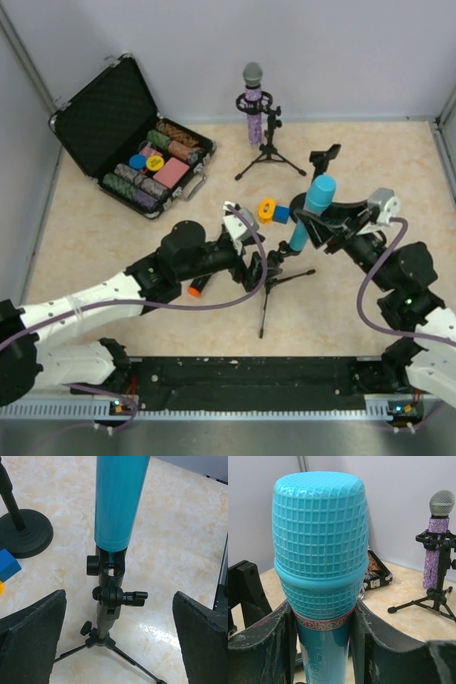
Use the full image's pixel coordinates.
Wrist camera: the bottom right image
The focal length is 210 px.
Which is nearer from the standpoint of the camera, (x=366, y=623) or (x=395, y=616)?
(x=366, y=623)

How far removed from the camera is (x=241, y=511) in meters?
0.739

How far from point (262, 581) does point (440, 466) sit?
67.2 centimetres

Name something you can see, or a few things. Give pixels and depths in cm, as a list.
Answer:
- blue mic (319, 537): 7.0 cm

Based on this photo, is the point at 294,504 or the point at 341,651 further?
the point at 341,651

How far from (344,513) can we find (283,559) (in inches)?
1.17

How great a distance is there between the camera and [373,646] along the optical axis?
0.229 ft

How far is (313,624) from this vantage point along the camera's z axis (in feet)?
0.327

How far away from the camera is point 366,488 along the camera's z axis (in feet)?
2.367

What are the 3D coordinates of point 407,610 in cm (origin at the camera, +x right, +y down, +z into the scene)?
(17.1, 10.5, 54.7)

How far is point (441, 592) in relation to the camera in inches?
19.00

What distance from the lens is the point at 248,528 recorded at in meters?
0.774

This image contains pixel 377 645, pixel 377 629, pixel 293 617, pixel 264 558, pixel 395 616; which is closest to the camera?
pixel 377 645

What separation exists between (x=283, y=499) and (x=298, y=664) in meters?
0.409

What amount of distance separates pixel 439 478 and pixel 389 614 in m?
0.381

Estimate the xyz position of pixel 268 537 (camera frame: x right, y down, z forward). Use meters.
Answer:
(-0.309, -0.136, 0.846)

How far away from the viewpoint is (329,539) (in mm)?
71

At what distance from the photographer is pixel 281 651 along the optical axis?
3.06 inches
